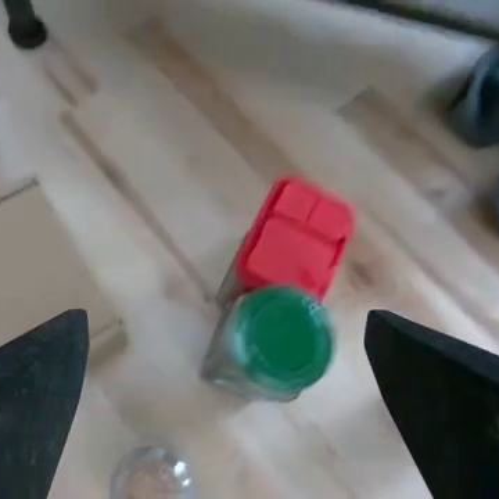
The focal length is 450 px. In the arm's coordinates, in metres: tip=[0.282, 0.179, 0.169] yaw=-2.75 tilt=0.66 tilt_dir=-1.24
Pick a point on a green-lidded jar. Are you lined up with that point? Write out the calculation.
Green-lidded jar: pixel (275, 340)
Going straight down, the gripper lands at: (190, 368)
Gap right in the picture ≈ 0.028 m
Gap up in the picture ≈ 0.006 m
Picture right, in the arm's axes = (cos(yaw), sin(yaw)) = (cos(-2.75), sin(-2.75)) = (-0.924, -0.382)
Picture up, in the arm's axes = (-sin(yaw), cos(yaw)) = (0.382, -0.924)
Move = gap right × picture right + gap up × picture up = 0.028 × (-0.924, -0.382) + 0.006 × (0.382, -0.924) = (-0.024, -0.016) m
Target = tip + move = (0.282, 0.179) + (-0.024, -0.016) = (0.258, 0.163) m
Distance to move = √((-0.024)² + (-0.016)²) = 0.029 m
Lined up (within 0.02 m)? 0.029 ≥ 0.02, so no
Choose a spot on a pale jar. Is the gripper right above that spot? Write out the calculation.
Pale jar: pixel (149, 476)
Going straight down, the gripper lands at: (190, 368)
Gap right in the picture ≈ -0.023 m
Gap up in the picture ≈ -0.053 m
Picture right, in the arm's axes = (cos(yaw), sin(yaw)) = (cos(-2.75), sin(-2.75)) = (-0.924, -0.382)
Picture up, in the arm's axes = (-sin(yaw), cos(yaw)) = (0.382, -0.924)
Move = gap right × picture right + gap up × picture up = -0.023 × (-0.924, -0.382) + (-0.053) × (0.382, -0.924) = (0.001, 0.058) m
Target = tip + move = (0.282, 0.179) + (0.001, 0.058) = (0.283, 0.237) m
Distance to move = √(0.001² + 0.058²) = 0.058 m
Lined up (within 0.02 m)? 0.058 ≥ 0.02, so no
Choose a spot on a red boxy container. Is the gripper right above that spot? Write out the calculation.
Red boxy container: pixel (291, 237)
Going straight down, the gripper lands at: (190, 368)
Gap right in the picture ≈ 0.047 m
Gap up in the picture ≈ 0.061 m
Picture right, in the arm's axes = (cos(yaw), sin(yaw)) = (cos(-2.75), sin(-2.75)) = (-0.924, -0.382)
Picture up, in the arm's axes = (-sin(yaw), cos(yaw)) = (0.382, -0.924)
Move = gap right × picture right + gap up × picture up = 0.047 × (-0.924, -0.382) + 0.061 × (0.382, -0.924) = (-0.020, -0.074) m
Target = tip + move = (0.282, 0.179) + (-0.020, -0.074) = (0.262, 0.105) m
Distance to move = √((-0.020)² + (-0.074)²) = 0.077 m
Lined up (within 0.02 m)? 0.077 ≥ 0.02, so no
